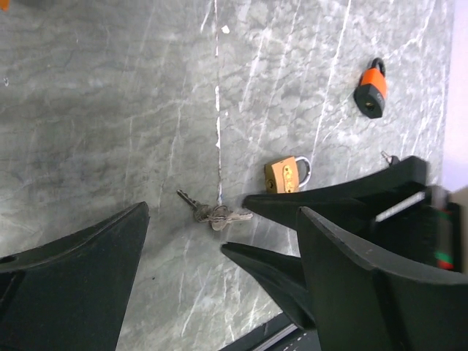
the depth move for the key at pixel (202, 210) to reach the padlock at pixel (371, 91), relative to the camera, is farther
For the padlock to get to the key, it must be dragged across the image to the left.
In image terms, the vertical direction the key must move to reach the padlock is up.
